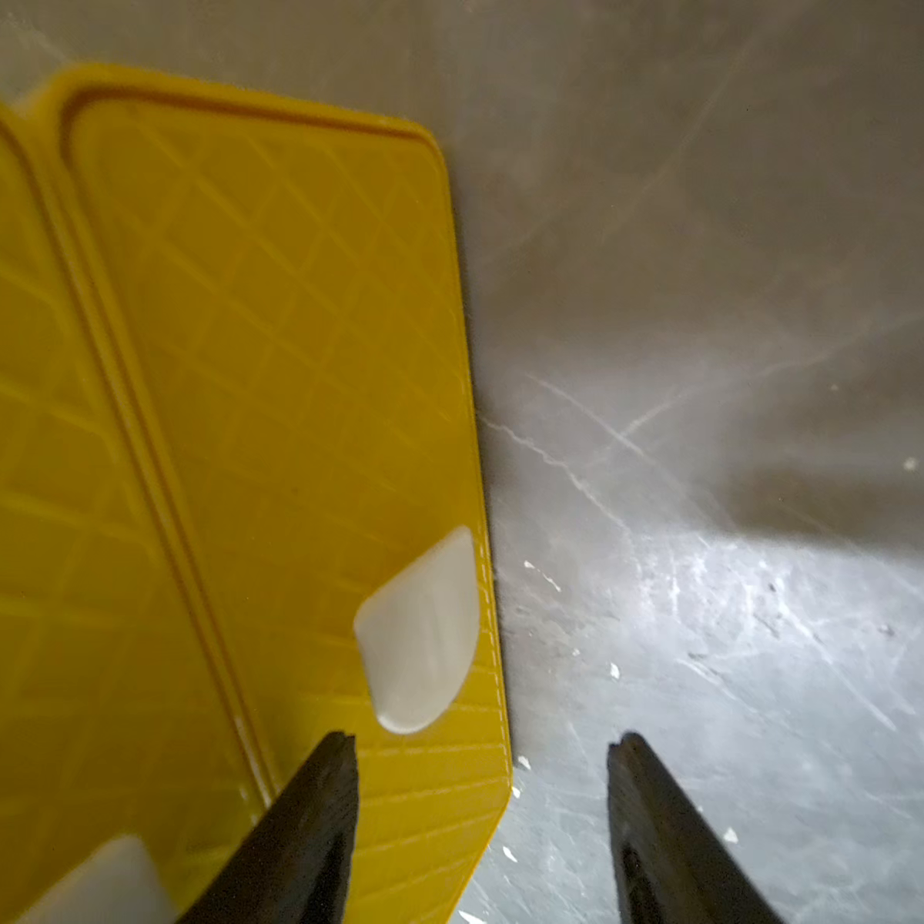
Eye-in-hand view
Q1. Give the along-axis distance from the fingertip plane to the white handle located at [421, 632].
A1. 2.7 cm

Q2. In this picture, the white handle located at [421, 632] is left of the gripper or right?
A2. left

